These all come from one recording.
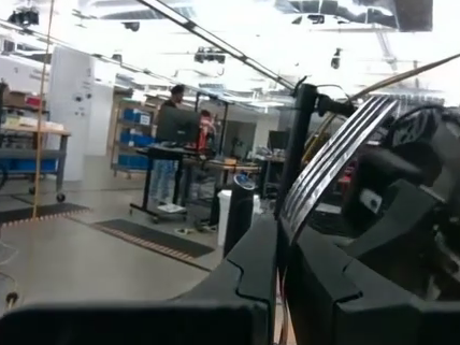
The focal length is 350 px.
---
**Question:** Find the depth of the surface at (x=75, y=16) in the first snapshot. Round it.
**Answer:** 5.0 meters.

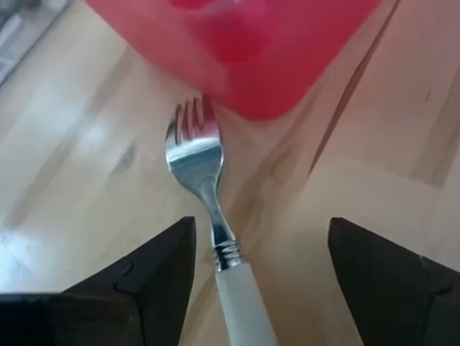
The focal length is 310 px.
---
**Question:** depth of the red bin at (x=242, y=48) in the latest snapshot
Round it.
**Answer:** The depth is 0.1 meters.

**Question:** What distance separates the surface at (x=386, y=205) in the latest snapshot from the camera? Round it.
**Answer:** Its depth is about 0.1 meters.

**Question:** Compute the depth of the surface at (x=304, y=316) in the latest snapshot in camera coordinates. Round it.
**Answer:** 0.1 meters from the camera.

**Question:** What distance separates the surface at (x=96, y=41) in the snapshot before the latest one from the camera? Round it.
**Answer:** The surface at (x=96, y=41) in the snapshot before the latest one sits about 5.4 meters away.

